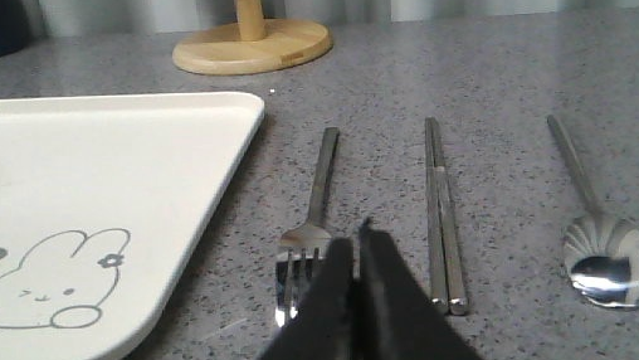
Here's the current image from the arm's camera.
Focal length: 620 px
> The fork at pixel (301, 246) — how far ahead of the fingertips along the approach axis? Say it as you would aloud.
One hundred thirty-six millimetres.
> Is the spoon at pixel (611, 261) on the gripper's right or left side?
Right.
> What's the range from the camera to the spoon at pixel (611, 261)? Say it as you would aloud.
Two hundred fifty-three millimetres.
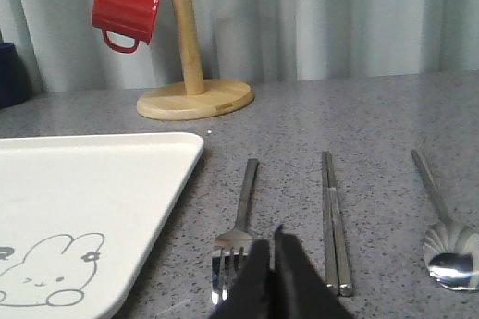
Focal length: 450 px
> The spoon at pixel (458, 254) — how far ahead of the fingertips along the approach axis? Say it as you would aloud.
One hundred twenty-one millimetres.
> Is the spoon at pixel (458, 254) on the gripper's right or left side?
Right.
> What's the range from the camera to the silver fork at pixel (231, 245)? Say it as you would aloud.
Two hundred seventy-six millimetres.
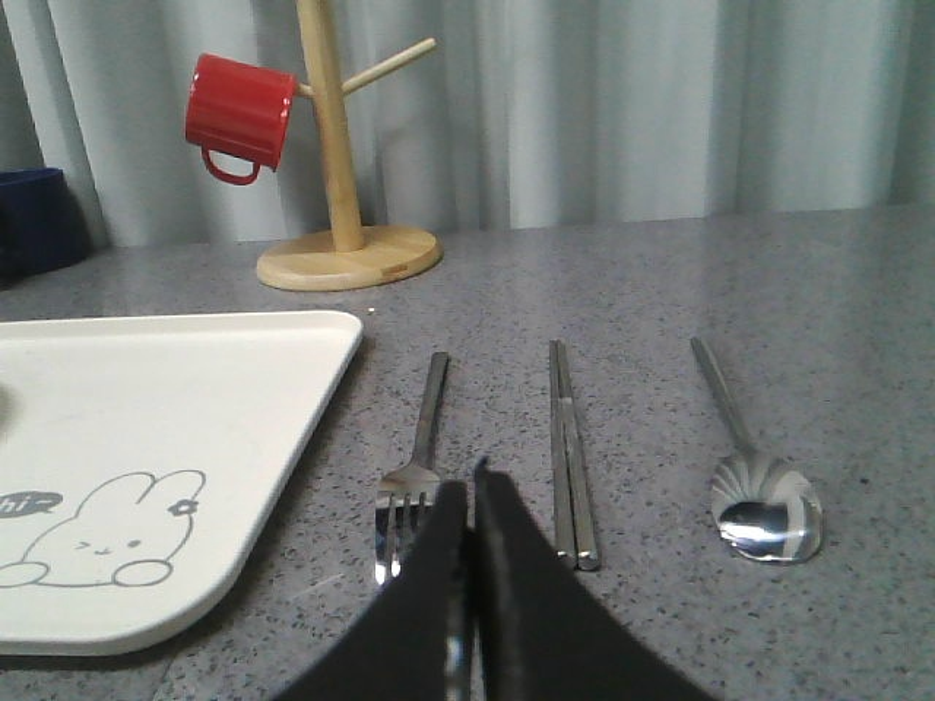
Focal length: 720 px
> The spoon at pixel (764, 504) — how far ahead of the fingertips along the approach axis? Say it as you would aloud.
One hundred twenty millimetres.
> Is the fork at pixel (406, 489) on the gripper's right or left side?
Left.
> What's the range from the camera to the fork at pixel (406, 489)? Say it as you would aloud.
Two hundred sixty-nine millimetres.
